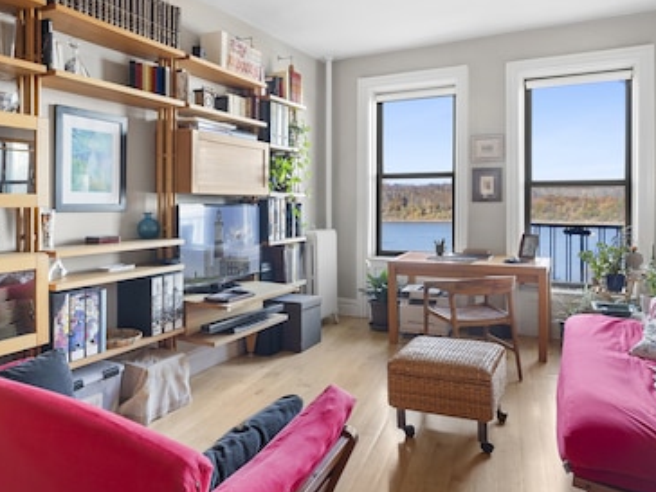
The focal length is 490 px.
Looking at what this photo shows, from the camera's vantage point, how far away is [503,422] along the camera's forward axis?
9.05 ft

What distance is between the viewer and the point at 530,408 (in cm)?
295

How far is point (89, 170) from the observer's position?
273 centimetres

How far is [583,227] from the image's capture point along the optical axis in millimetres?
4372

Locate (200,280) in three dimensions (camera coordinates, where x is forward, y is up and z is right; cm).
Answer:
(341, -22, -88)

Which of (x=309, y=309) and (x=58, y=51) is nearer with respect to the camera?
(x=58, y=51)

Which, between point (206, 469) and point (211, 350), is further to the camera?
point (211, 350)

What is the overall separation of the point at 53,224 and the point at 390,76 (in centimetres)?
344

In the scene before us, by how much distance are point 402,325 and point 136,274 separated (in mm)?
2639

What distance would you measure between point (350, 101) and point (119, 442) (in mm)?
4626

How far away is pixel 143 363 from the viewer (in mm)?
2895

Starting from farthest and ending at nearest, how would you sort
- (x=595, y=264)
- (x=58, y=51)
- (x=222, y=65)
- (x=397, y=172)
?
(x=397, y=172) > (x=595, y=264) > (x=222, y=65) > (x=58, y=51)

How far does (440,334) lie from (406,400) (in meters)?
1.88

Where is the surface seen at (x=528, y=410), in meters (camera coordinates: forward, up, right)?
(2.93, -0.93, 1.15)

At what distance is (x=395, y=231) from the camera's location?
5.16m

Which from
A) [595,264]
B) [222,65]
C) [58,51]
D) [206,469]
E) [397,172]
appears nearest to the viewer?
[206,469]

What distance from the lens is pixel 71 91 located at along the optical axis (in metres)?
2.59

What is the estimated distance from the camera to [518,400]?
10.0 ft

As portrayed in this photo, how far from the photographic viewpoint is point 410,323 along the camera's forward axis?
4.61 metres

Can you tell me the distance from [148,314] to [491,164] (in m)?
3.21

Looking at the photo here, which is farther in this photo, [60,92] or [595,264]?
[595,264]

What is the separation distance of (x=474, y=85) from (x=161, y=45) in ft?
9.49

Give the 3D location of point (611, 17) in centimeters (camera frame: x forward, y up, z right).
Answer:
(389, 189, 233)
